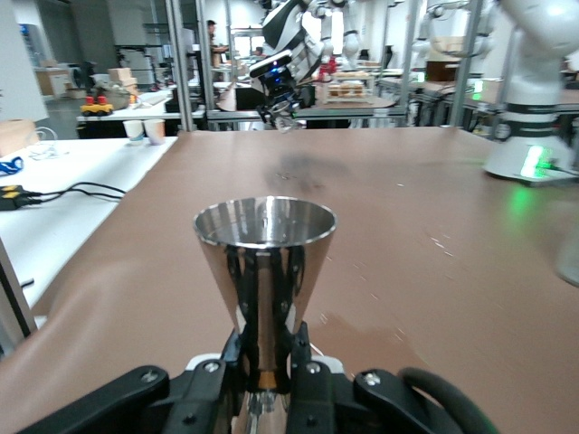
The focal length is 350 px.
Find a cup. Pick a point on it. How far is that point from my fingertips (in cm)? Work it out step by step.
Where the fingertips would meet: at (270, 353), depth ~ 16.4 cm
Cup: at (154, 126), depth ~ 131.6 cm
Ahead = object depth - fingertip depth = 131.6 - 16.4 = 115.2 cm
Right of the fingertips ~ -51.0 cm
Down from the fingertips ~ -41.9 cm
Distance = sqrt(ahead**2 + right**2 + down**2) = sqrt(115.2**2 + (-51.0)**2 + (-41.9)**2) = 132.8 cm
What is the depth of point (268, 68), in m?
0.783
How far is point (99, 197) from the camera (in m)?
0.849
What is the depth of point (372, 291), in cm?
49.6
